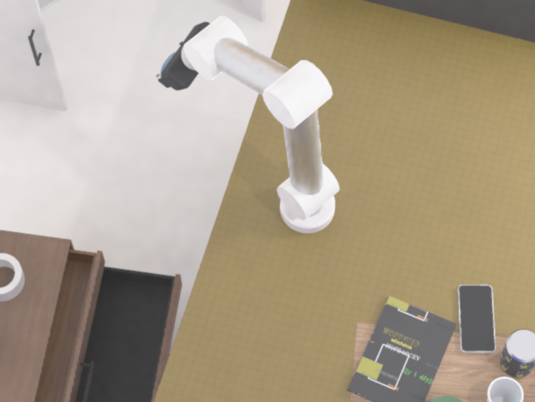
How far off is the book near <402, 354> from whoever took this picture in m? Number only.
3.07

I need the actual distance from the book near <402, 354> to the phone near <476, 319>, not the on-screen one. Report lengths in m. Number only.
0.18

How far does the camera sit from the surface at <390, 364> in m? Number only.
3.07

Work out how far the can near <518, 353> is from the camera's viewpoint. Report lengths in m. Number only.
2.97

